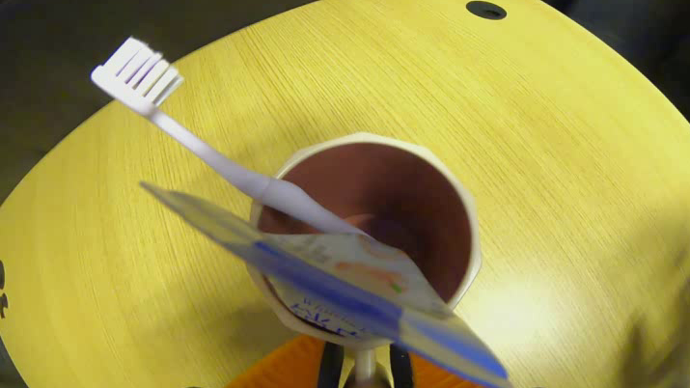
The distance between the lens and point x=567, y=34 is 0.275 m.
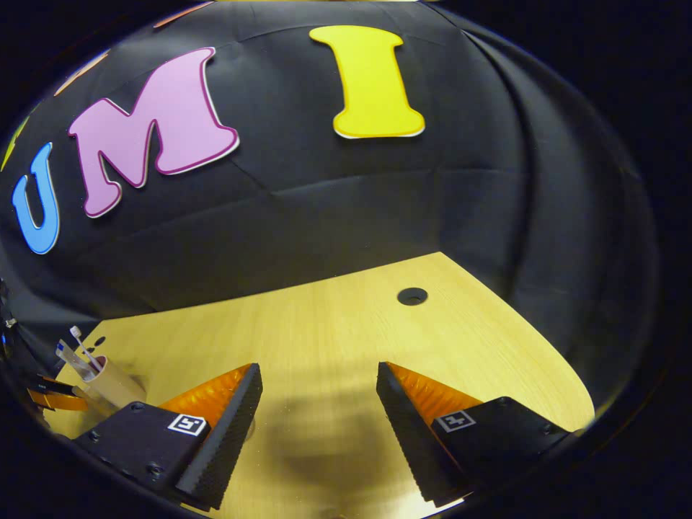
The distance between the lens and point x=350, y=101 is 0.296 m.
